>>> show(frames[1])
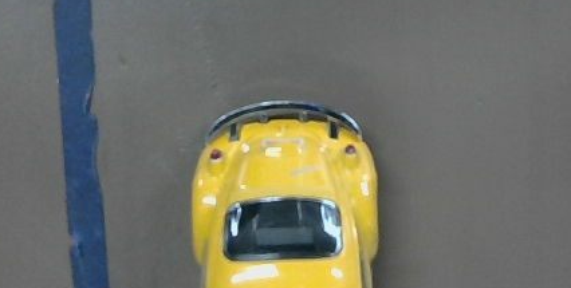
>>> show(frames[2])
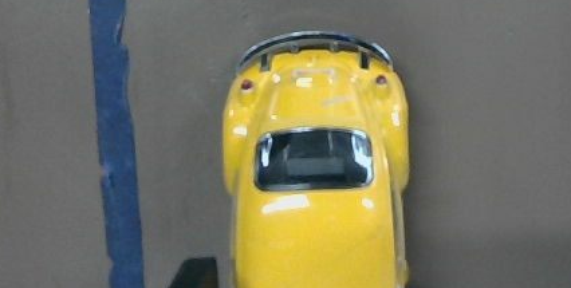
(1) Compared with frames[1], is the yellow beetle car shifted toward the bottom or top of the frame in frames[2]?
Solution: top
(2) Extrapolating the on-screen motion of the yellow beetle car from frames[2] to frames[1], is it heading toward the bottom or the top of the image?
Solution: the bottom
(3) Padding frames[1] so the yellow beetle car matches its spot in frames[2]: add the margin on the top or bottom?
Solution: bottom
